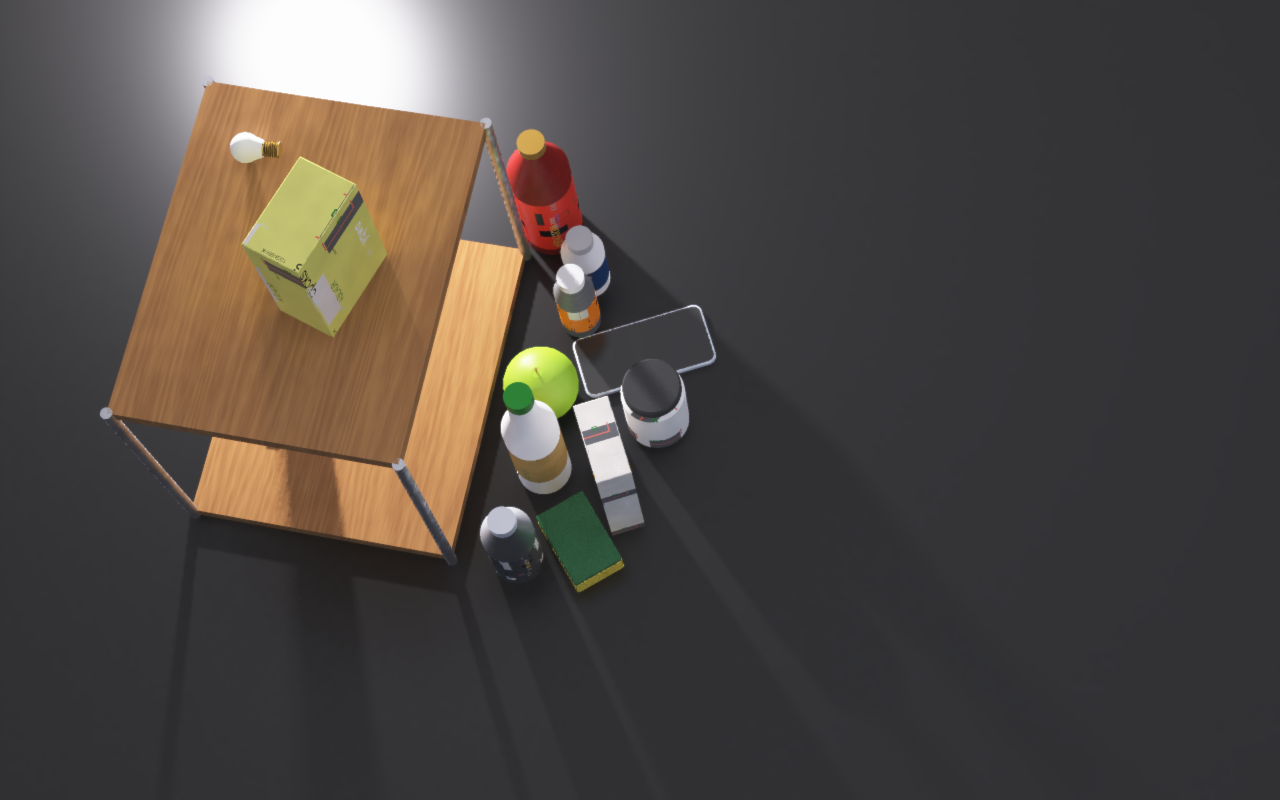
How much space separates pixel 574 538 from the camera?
2379 mm

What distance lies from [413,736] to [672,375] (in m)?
0.474

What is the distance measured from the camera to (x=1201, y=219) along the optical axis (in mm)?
2488

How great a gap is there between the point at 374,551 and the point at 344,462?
0.348 ft

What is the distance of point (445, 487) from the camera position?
242.9 centimetres

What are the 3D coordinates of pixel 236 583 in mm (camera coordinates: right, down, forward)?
(-444, 202, 2427)

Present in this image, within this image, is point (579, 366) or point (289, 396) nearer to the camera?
point (289, 396)

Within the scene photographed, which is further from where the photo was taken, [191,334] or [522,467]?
[522,467]

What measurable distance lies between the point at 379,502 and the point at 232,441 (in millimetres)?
186

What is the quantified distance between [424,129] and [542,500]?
0.448 metres

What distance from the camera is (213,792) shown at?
2.347 metres

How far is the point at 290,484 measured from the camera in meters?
2.445

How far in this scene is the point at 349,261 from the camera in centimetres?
211.0

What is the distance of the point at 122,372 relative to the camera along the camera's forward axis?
216.6 cm

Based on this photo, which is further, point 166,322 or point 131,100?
point 131,100

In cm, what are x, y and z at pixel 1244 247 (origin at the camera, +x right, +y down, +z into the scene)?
(67.8, -17.1, 247.3)

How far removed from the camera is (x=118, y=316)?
255.1cm
